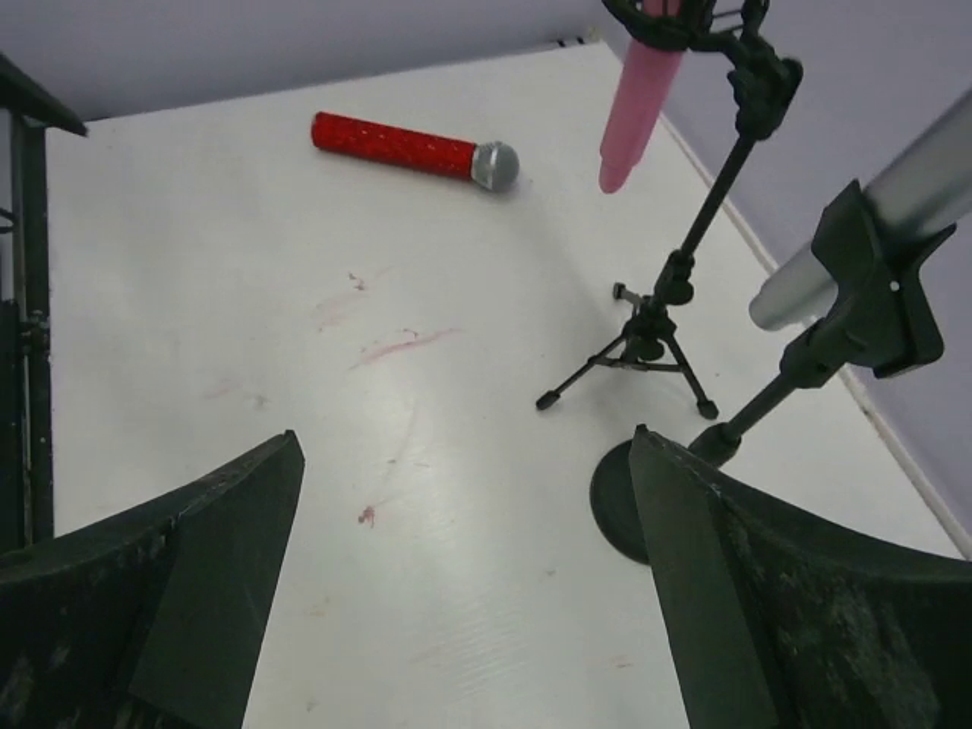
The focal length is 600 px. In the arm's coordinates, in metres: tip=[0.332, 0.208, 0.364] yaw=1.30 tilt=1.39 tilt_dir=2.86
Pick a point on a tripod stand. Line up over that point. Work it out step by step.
Tripod stand: pixel (764, 79)
Spot straight below the gripper: (439, 622)
Gap right in the picture ≈ 0.148 m
Gap up in the picture ≈ 0.214 m
Picture right, in the arm's axes = (cos(yaw), sin(yaw)) = (cos(1.30), sin(1.30)) = (0.267, 0.964)
Picture up, in the arm's axes = (-sin(yaw), cos(yaw)) = (-0.964, 0.267)
Move = gap right · picture right + gap up · picture up = 0.148 · (0.267, 0.964) + 0.214 · (-0.964, 0.267) = (-0.167, 0.200) m
New position = tip + move = (0.332, 0.208) + (-0.167, 0.200) = (0.165, 0.408) m
Length of the move = √((-0.167)² + 0.200²) = 0.261 m
Already lined up (within 0.02 m)? 0.261 ≥ 0.02, so no
